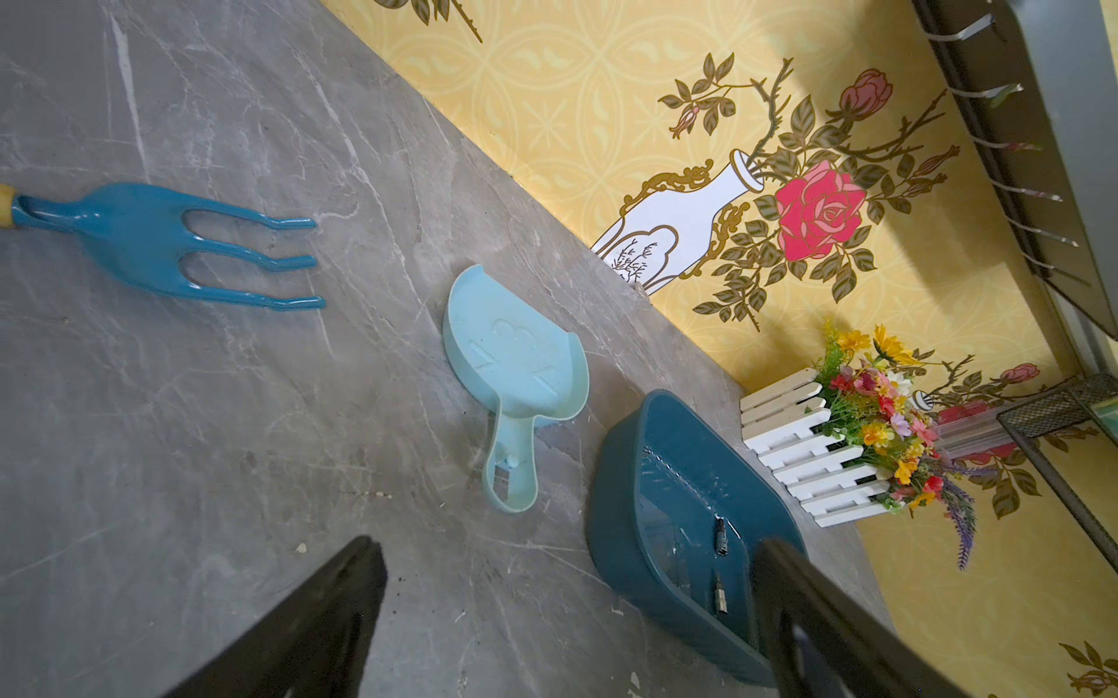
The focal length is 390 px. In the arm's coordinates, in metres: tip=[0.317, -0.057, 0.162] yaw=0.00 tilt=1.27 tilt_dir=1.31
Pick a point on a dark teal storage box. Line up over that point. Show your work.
Dark teal storage box: at (673, 478)
Going straight down, the gripper lands at: (350, 627)
Error right in the picture ≈ 0.282 m
Error up in the picture ≈ 0.140 m
Picture right, in the arm's axes = (cos(yaw), sin(yaw)) = (cos(0.00), sin(0.00)) = (1.000, 0.000)
Picture up, in the arm's axes = (-sin(yaw), cos(yaw)) = (0.000, 1.000)
Move = error right × picture right + error up × picture up = 0.282 × (1.000, 0.000) + 0.140 × (0.000, 1.000) = (0.282, 0.140) m
New position = tip + move = (0.317, -0.057) + (0.282, 0.140) = (0.599, 0.083) m
Length of the move = √(0.282² + 0.140²) = 0.315 m
Lined up to begin with (within 0.02 m)? 0.315 ≥ 0.02, so no
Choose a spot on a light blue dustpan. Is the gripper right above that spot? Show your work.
Light blue dustpan: at (518, 362)
Going straight down, the gripper lands at: (350, 627)
Error right in the picture ≈ 0.079 m
Error up in the picture ≈ 0.187 m
Picture right, in the arm's axes = (cos(yaw), sin(yaw)) = (cos(0.00), sin(0.00)) = (1.000, 0.000)
Picture up, in the arm's axes = (-sin(yaw), cos(yaw)) = (0.000, 1.000)
Move = error right × picture right + error up × picture up = 0.079 × (1.000, 0.000) + 0.187 × (0.000, 1.000) = (0.079, 0.187) m
New position = tip + move = (0.317, -0.057) + (0.079, 0.187) = (0.396, 0.130) m
Length of the move = √(0.079² + 0.187²) = 0.203 m
Lined up (within 0.02 m)? 0.203 ≥ 0.02, so no
